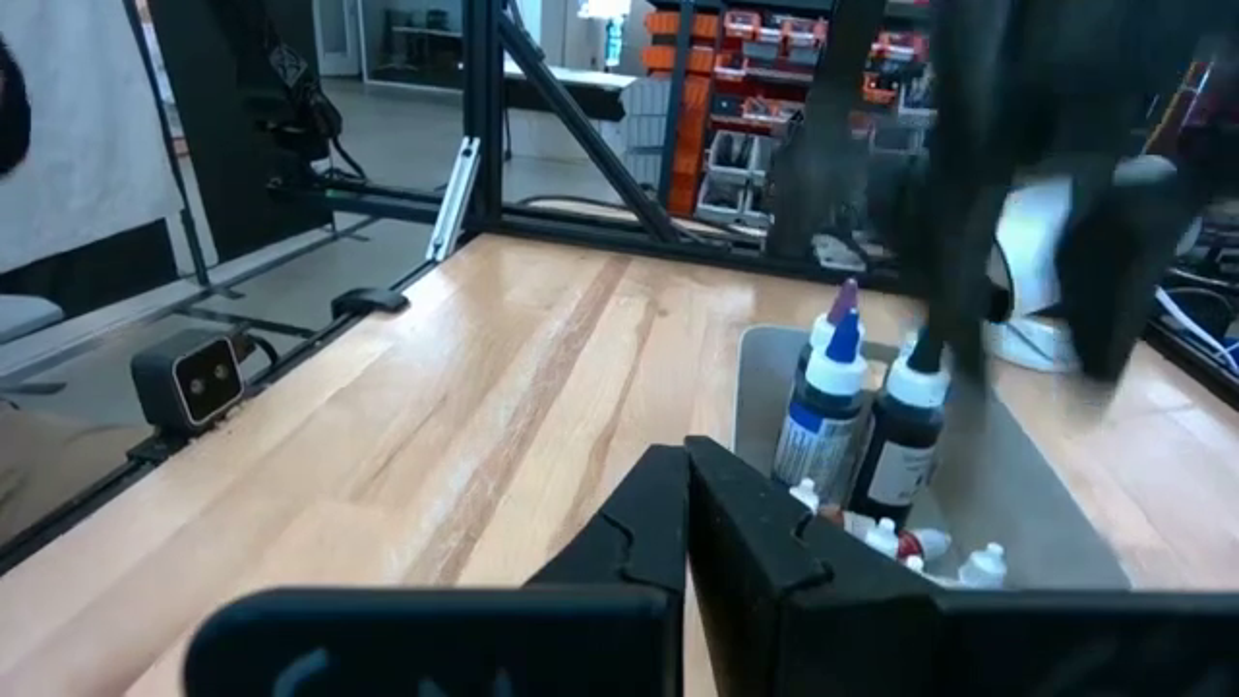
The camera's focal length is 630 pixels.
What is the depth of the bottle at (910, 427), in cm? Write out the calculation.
True span ≈ 3.3 cm
Opposite edges: (871, 418), (938, 435)
Apparent span = √((938 - 871)² + (435 - 418)²) = 69 px
Distance = focal length · true span / apparent span = 630 · 3.3 / 69 = 30.1 cm
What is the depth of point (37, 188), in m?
1.880
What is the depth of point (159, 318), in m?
2.205
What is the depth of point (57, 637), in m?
0.248
